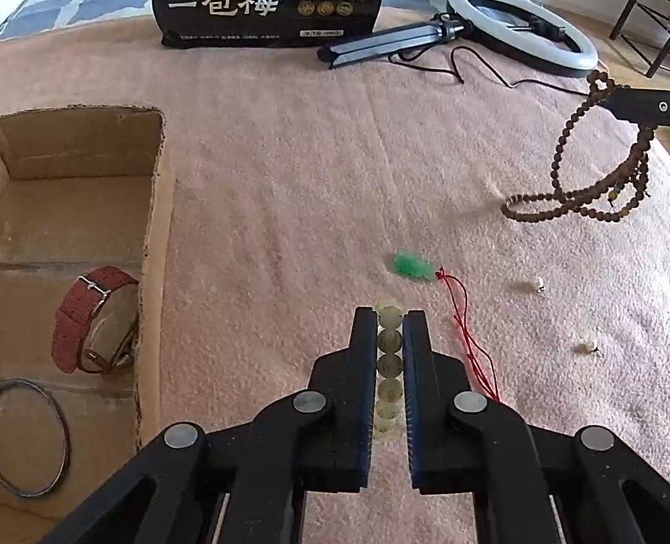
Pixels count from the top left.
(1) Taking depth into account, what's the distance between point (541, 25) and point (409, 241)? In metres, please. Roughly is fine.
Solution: 0.51 metres.
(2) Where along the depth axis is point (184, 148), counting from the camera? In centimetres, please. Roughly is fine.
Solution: 30 centimetres.
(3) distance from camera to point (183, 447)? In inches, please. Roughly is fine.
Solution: 3 inches.
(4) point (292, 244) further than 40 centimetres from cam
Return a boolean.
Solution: False
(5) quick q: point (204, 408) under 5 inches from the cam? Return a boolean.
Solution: False
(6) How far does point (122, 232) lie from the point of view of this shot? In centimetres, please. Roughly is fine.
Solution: 25 centimetres.
